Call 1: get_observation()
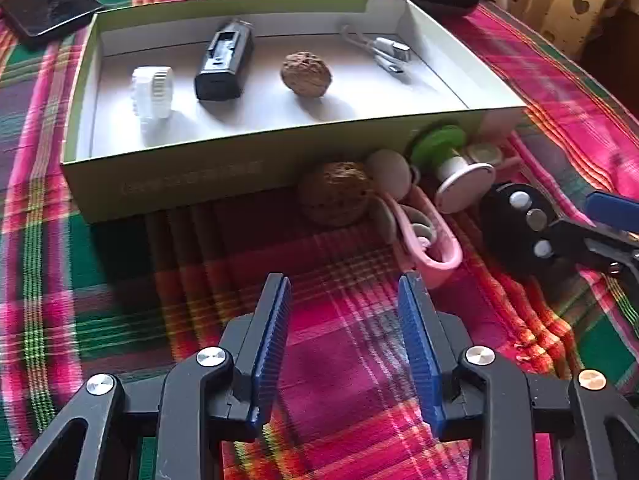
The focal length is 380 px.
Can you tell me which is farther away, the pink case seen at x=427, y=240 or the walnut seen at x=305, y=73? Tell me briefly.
The walnut.
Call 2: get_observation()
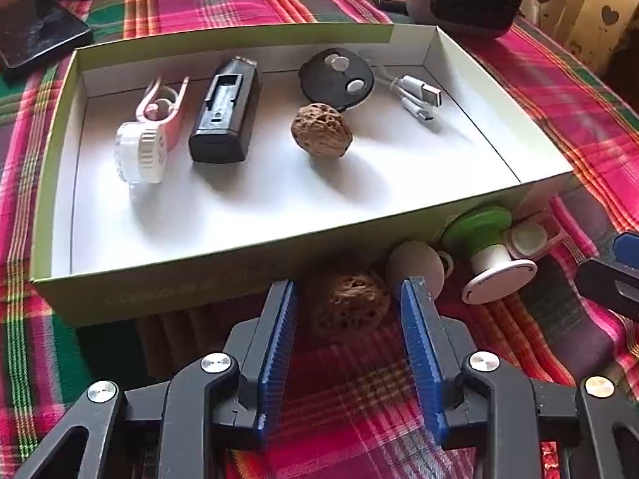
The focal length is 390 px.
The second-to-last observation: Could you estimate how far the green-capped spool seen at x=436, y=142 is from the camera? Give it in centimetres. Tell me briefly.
Around 18.0cm.
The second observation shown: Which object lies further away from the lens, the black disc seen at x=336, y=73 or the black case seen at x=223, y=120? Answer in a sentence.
It would be the black disc.
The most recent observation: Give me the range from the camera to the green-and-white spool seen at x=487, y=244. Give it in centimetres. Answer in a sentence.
Its depth is about 15.4cm.
